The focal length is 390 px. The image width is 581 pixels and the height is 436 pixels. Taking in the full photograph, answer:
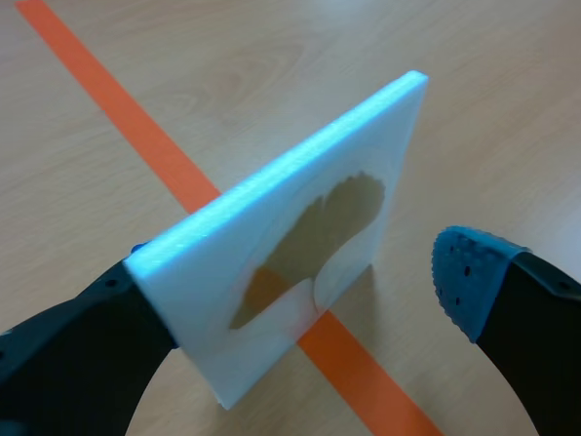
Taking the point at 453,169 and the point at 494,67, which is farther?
the point at 494,67

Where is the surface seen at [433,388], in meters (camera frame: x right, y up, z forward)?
(0.054, -0.065, 0.142)

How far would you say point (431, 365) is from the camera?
14.7 cm

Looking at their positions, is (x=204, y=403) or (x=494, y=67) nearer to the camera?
(x=204, y=403)

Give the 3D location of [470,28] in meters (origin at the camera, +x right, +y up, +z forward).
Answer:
(0.122, 0.128, 0.259)

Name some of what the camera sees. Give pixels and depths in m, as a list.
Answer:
- leaf card (273,210): 0.082 m

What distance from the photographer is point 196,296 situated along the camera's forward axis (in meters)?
0.081

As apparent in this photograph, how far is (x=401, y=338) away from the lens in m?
0.152

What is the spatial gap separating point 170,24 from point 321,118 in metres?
0.135

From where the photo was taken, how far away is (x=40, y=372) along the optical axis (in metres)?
0.065

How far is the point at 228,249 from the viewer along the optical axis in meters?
0.079

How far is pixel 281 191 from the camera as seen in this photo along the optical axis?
8.0 cm

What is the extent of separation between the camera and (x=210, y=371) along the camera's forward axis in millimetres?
110

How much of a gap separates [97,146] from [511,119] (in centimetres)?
22.9

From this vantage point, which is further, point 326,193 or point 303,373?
point 303,373

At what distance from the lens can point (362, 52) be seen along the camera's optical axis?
247 millimetres
